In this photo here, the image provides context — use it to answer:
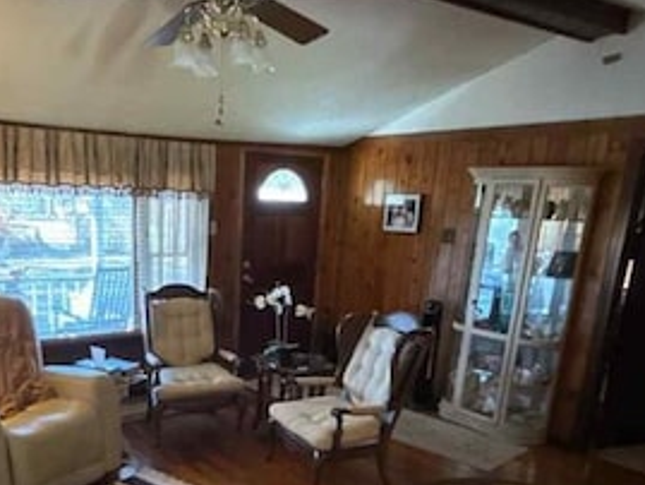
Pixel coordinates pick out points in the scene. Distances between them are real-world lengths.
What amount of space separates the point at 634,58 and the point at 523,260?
4.03 feet

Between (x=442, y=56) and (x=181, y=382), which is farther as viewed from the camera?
(x=442, y=56)

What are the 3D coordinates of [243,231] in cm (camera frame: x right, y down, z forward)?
(-69, -5, 504)

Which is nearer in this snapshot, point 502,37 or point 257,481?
point 257,481

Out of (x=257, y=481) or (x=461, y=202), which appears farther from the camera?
(x=461, y=202)

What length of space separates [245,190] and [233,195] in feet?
0.35

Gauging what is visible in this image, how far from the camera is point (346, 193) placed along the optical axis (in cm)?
567

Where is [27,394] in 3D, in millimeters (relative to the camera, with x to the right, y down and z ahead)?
(-1583, 802, 2949)

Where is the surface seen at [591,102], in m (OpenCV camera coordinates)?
(1.54, -0.76, 4.27)

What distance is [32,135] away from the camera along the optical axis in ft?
12.5

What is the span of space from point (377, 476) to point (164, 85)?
266cm

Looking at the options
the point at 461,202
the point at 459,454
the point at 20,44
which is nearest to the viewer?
the point at 20,44

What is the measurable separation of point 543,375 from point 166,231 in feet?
9.40

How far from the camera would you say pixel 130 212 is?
14.6 feet

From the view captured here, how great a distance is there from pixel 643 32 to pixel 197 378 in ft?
10.5

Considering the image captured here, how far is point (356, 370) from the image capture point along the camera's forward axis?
361 cm

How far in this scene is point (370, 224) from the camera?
5443 millimetres

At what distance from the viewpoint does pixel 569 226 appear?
4.30 meters

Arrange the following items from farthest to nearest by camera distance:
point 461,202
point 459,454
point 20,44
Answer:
point 461,202, point 459,454, point 20,44

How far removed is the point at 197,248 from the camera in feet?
15.8

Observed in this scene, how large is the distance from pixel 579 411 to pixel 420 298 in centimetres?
142

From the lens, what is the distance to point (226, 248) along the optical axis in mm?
4990

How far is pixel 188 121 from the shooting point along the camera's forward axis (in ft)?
14.5
